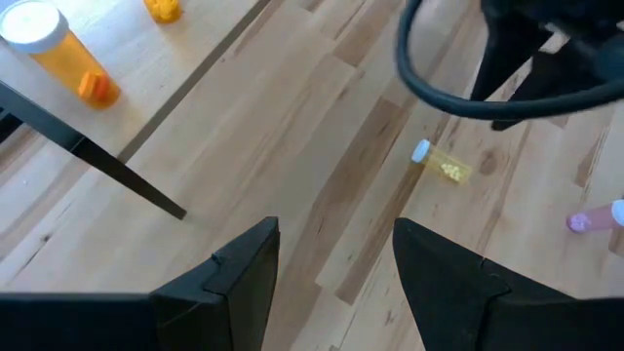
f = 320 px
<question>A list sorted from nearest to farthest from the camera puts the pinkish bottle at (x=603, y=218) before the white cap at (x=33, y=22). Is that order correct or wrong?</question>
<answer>wrong</answer>
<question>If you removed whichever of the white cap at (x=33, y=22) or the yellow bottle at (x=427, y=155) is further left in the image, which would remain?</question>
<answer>the yellow bottle</answer>
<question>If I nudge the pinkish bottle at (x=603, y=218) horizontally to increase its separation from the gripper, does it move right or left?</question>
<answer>right</answer>
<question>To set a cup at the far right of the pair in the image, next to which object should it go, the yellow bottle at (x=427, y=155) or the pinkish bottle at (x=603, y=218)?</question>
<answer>the pinkish bottle</answer>
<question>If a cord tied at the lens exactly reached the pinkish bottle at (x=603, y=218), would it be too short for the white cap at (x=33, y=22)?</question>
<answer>no</answer>
